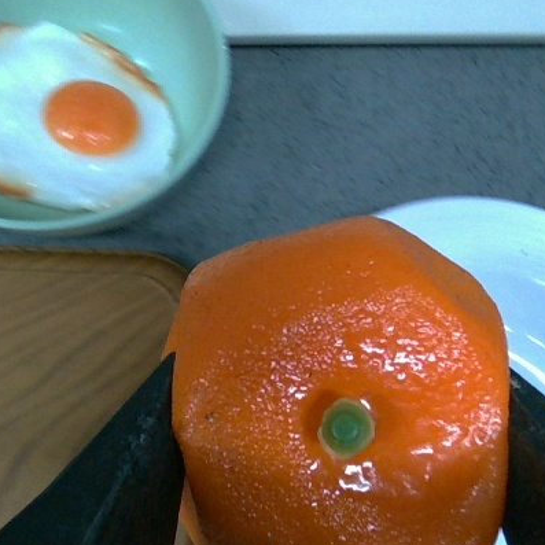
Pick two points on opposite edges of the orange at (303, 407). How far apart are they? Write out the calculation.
Actual span ≈ 5.1 cm
Edge pixels: (173, 407), (507, 407)
Span in the image = 507 - 173 = 334 px
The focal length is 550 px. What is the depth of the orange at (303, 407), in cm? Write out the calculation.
Distance from the camera = focal length · actual span / span in the image = 550 · 5.1 / 334 = 8.4 cm
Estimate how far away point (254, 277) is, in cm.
9.1
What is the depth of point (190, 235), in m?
0.253
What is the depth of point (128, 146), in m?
0.235
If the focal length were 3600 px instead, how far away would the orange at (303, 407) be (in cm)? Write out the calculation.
Distance from the camera = focal length · actual span / span in the image = 3600 · 5.1 / 334 = 55.0 cm
